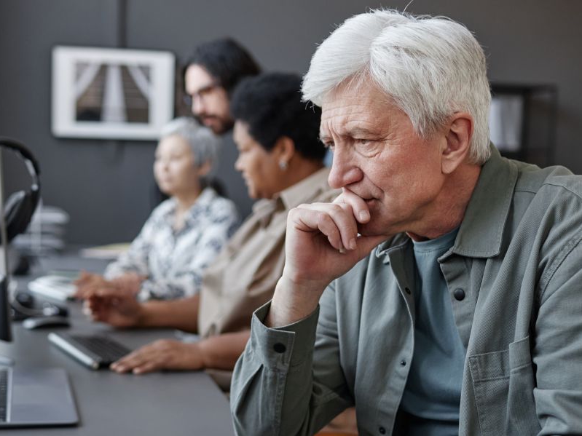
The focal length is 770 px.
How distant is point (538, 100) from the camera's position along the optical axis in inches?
212

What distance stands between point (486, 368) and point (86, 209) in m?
4.01

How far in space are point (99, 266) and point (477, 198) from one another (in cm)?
245

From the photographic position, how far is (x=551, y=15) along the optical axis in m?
5.40

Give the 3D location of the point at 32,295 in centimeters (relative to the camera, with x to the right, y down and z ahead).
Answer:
(-86, 26, 252)

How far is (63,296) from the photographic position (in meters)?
2.57

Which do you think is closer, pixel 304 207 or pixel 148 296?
pixel 304 207

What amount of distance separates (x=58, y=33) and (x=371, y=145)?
12.9ft

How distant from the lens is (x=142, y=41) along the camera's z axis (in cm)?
473

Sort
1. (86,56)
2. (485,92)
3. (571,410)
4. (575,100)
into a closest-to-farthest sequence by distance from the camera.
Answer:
(571,410), (485,92), (86,56), (575,100)

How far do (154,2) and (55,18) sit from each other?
0.61 meters

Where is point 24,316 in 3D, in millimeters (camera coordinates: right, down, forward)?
(-780, 290, 2212)

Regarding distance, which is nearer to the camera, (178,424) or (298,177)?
(178,424)

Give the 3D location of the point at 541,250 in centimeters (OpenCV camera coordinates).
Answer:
(35, 4, 109)

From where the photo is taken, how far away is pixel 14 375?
160cm

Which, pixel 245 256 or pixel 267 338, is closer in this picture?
pixel 267 338

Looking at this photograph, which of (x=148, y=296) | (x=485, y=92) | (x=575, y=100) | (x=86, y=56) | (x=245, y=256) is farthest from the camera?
(x=575, y=100)

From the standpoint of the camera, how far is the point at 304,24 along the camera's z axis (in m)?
5.01

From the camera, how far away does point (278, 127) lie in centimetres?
217

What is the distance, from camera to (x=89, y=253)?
385 centimetres

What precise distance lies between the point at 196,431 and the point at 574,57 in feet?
16.0

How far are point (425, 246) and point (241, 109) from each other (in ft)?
3.56

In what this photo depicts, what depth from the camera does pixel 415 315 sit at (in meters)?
1.28
